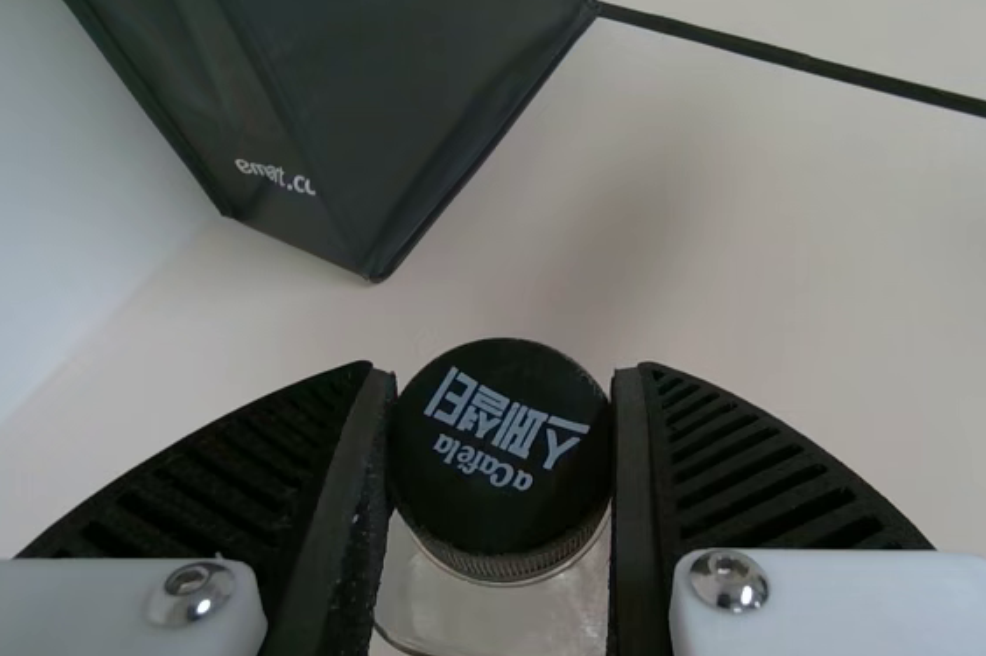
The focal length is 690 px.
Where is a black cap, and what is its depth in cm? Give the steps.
Location: (500, 460)
Endpoints: (500, 340), (500, 581)
Size in the image = 581 − 340 = 241 px
Real size ≈ 4.2 cm
Distance from the camera = focal length × real size / size in the image = 690 × 4.2 / 241 = 12.0 cm
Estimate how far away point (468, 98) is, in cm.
41.3
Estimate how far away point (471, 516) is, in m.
0.110
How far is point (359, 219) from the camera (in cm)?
37.8
